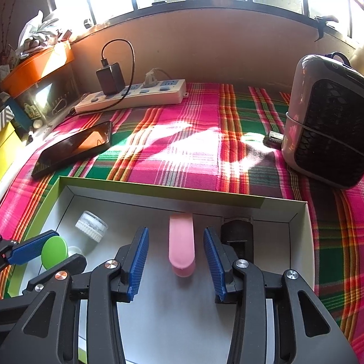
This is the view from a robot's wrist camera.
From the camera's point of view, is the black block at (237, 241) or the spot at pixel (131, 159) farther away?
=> spot at pixel (131, 159)
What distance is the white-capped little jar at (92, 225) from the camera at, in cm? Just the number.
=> 12.7
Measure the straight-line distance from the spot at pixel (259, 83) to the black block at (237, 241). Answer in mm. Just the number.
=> 397
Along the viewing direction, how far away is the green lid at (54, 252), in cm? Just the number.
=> 10.6
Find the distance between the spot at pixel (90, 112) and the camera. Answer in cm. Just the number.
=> 32.7
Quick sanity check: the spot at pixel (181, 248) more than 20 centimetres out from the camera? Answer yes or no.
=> No
